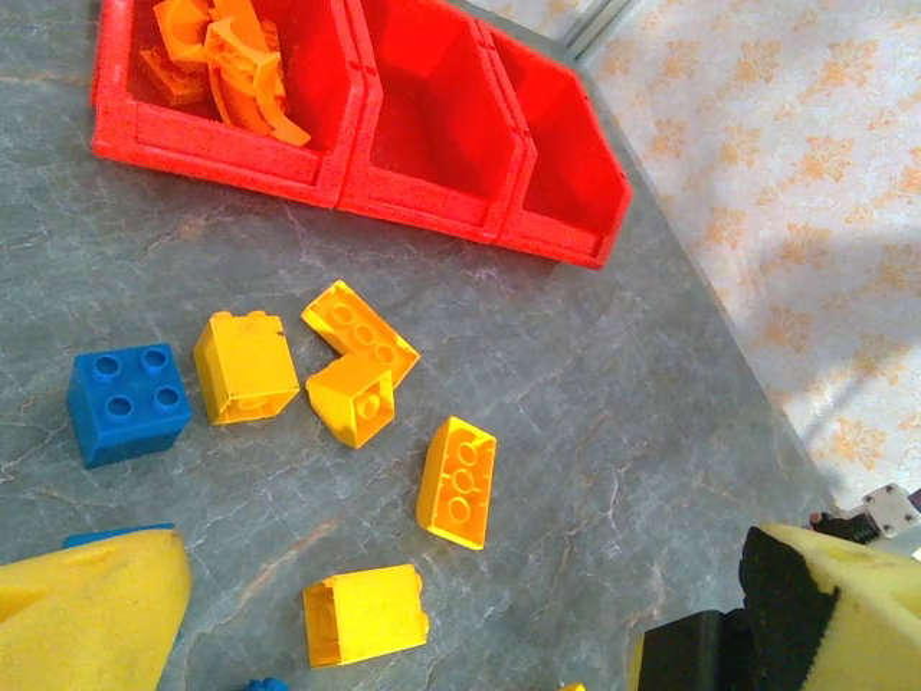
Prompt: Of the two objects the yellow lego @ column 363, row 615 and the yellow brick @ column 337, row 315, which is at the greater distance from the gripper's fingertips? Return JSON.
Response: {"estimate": "yellow brick"}

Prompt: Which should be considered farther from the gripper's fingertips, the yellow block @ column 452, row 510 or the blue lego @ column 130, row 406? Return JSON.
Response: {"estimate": "yellow block"}

